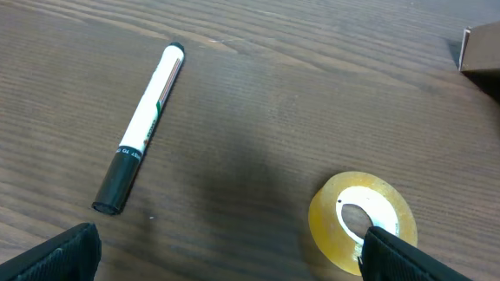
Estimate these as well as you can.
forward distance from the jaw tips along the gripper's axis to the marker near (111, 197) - 5.6 centimeters
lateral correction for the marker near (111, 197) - Left 6.4 centimeters
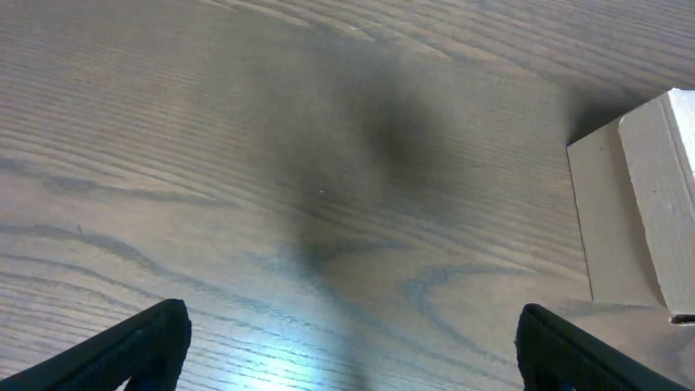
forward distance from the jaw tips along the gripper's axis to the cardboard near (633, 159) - 15.5 centimeters
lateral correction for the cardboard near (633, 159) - Right 19.4 centimeters
